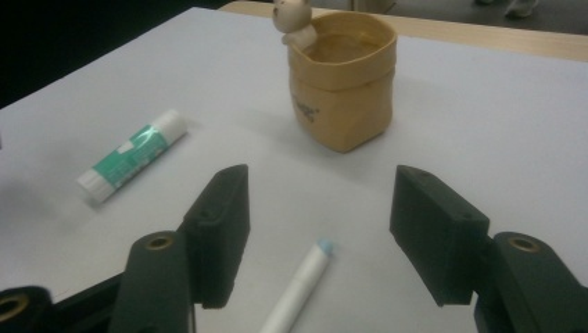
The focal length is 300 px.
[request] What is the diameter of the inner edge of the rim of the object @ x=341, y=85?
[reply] ~6.5cm.
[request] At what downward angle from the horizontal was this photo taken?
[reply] ~47 deg.
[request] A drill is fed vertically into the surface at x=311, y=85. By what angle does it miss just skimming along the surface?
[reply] ~3 deg.
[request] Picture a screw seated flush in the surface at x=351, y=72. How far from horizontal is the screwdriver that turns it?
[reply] ~2 deg.
